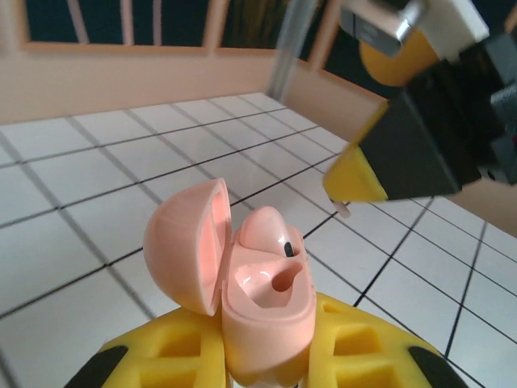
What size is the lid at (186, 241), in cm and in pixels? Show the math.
True span ~ 2.9 cm
Edge pixels: (183, 306), (190, 187)
Apparent span = sqrt((190 - 183)**2 + (306 - 187)**2) = 119 px
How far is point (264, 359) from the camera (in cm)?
6.3
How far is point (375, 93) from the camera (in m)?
0.74
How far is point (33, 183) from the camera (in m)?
0.37
